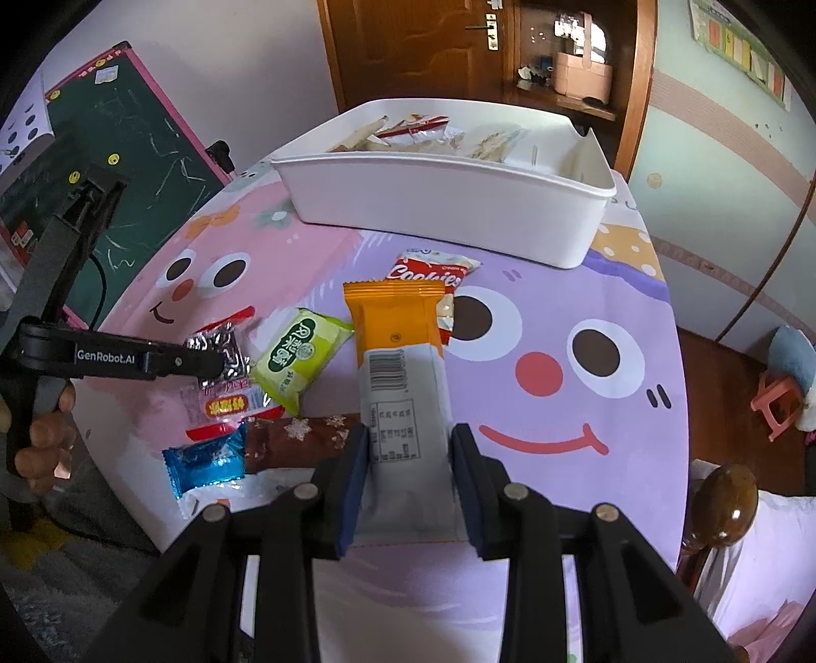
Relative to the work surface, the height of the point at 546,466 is 0 cm.
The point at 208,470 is 2 cm above the work surface.
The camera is 17 cm above the work surface.
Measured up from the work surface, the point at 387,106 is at 8 cm.
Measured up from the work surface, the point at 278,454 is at 2 cm.
